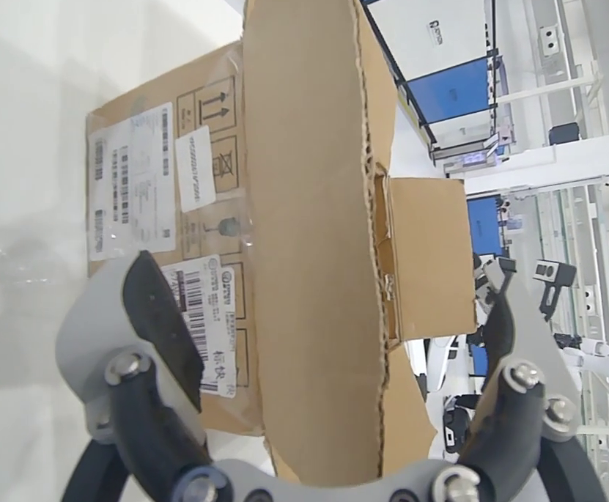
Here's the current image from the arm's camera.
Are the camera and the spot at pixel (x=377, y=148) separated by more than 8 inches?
yes
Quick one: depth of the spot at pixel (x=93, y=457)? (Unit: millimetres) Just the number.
80
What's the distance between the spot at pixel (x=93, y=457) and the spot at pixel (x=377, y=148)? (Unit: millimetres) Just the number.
428
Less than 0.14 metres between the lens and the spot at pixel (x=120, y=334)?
yes
